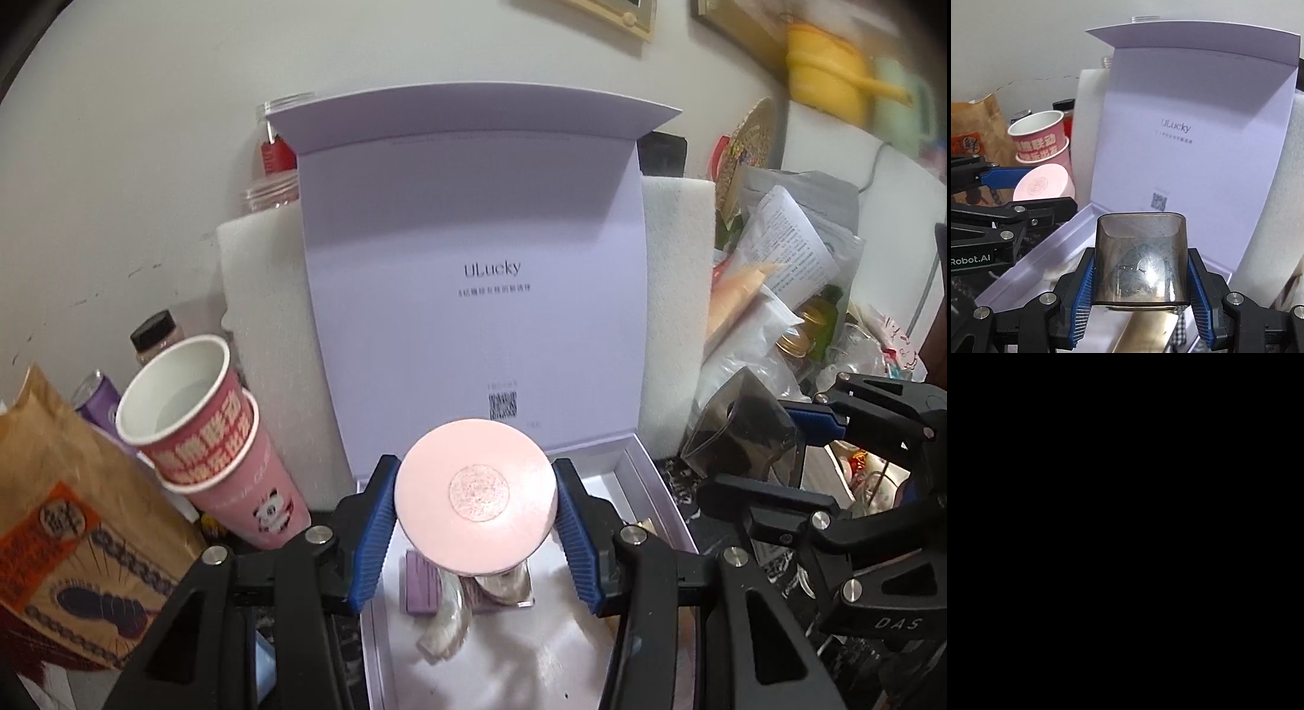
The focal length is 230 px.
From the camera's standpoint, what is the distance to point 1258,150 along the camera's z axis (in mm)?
191

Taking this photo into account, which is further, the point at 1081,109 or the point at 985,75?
the point at 985,75

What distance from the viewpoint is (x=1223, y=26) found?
0.149 m

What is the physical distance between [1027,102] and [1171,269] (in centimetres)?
68.7

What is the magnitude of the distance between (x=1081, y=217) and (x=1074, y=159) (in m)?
0.094

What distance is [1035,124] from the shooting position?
1.173ft

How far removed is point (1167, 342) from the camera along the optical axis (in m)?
0.172

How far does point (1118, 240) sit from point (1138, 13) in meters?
0.454

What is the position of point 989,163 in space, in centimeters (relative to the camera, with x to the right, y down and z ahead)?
(-11.8, -1.3, 17.4)

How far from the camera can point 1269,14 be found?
28.1 centimetres

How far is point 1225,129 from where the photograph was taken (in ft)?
0.689

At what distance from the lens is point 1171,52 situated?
0.233 metres

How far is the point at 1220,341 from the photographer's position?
0.056 meters

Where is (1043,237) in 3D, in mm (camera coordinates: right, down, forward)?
(-146, 103, 372)

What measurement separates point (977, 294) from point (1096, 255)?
0.317 metres

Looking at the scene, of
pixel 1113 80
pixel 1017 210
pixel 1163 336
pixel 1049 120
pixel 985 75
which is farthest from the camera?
pixel 985 75

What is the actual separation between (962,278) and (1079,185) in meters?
0.274

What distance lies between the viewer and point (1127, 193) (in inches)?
11.72

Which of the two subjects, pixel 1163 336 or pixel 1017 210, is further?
pixel 1163 336

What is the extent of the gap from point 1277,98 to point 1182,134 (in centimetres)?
10.6

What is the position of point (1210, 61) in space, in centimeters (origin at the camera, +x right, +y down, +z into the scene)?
(8.3, -12.0, 20.8)

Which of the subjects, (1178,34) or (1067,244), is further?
(1067,244)

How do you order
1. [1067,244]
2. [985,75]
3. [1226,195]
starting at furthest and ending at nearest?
[985,75] → [1067,244] → [1226,195]
